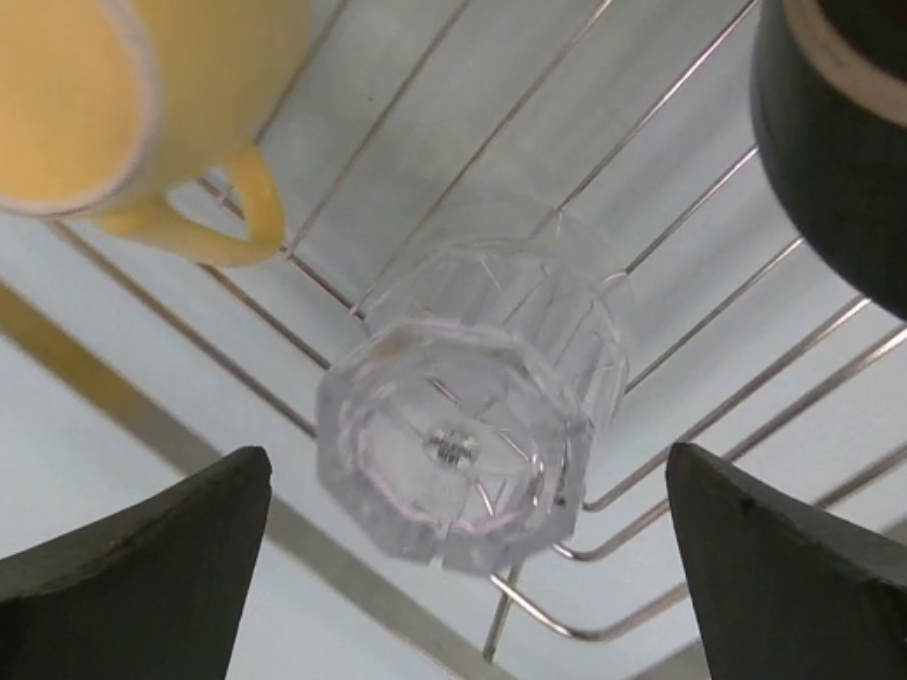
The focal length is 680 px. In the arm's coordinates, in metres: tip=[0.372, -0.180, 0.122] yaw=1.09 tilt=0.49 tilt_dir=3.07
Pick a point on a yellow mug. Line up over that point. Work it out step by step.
Yellow mug: pixel (68, 60)
Where the gripper would land: (471, 448)
Error right in the picture ~ -0.067 m
Error up in the picture ~ 0.081 m
Picture right, in the arm's axes = (cos(yaw), sin(yaw)) = (cos(1.09), sin(1.09)) = (0.462, 0.887)
Picture up, in the arm's axes = (-sin(yaw), cos(yaw)) = (-0.887, 0.462)
Move = error right * picture right + error up * picture up = -0.067 * (0.462, 0.887) + 0.081 * (-0.887, 0.462) = (-0.103, -0.022) m
New position = tip + move = (0.372, -0.180) + (-0.103, -0.022) = (0.269, -0.202) m
Distance to move = sqrt((-0.103)**2 + (-0.022)**2) = 0.105 m
Lined up already (within 0.02 m)? 0.105 >= 0.02, so no
